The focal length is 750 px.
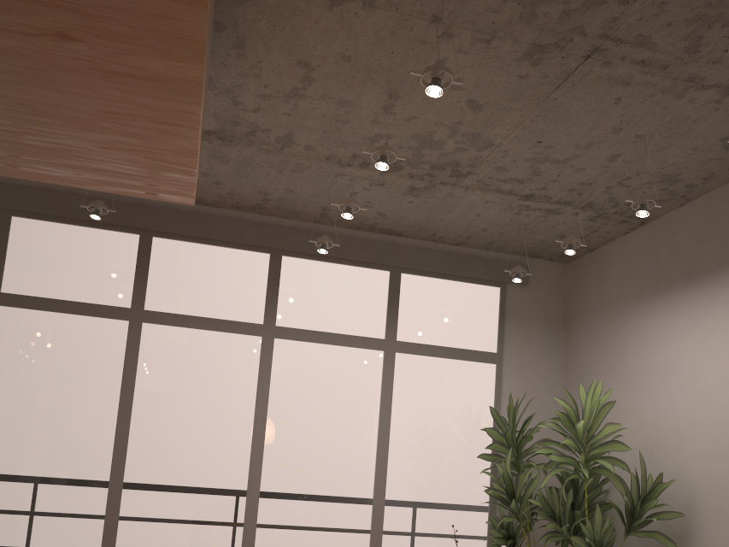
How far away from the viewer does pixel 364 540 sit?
5.86m

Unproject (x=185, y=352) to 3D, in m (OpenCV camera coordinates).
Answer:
(-1.40, 0.62, 5.89)

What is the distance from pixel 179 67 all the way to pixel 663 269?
4.05 meters

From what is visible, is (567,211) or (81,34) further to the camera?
(567,211)

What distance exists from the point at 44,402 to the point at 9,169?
2.53 m

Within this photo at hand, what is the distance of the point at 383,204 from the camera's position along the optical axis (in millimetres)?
5854

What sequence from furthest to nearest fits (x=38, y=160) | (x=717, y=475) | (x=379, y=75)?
(x=717, y=475) > (x=379, y=75) > (x=38, y=160)

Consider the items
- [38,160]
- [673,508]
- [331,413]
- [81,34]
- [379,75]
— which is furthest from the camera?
[331,413]

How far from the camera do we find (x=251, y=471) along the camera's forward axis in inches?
228

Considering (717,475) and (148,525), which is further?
(148,525)

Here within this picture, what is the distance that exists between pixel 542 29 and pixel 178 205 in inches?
139

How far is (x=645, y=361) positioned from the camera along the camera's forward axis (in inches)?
215

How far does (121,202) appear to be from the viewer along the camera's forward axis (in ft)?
19.9

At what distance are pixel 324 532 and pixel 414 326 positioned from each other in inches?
73.5

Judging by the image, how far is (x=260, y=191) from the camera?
581 centimetres

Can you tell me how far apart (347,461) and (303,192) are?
2.15m

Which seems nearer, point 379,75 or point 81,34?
point 81,34

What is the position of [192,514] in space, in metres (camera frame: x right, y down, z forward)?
(-1.31, 1.83, 5.61)

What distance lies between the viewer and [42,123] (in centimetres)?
309

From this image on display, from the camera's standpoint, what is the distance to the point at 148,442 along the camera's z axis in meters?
5.66

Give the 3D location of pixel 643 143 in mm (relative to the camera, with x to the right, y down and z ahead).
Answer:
(1639, -760, 4519)

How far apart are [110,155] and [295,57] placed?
1.13 m

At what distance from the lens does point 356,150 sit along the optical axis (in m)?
4.87
